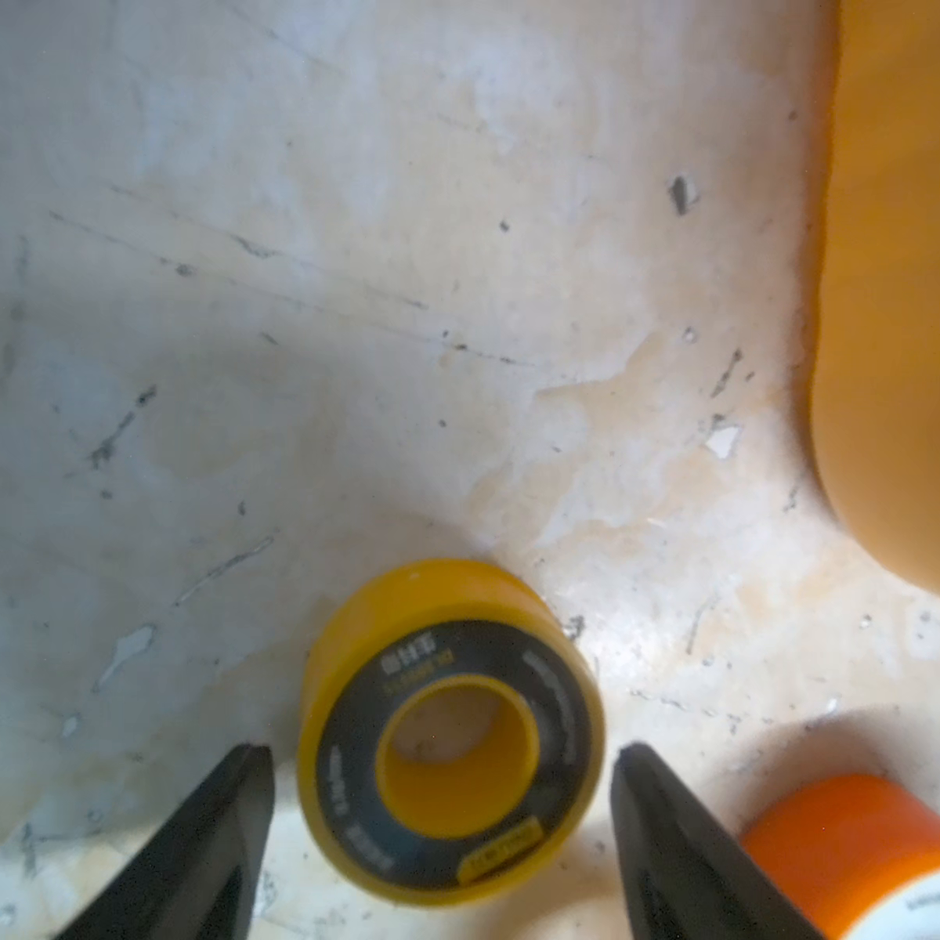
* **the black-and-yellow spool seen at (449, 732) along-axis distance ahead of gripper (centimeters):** 1.1
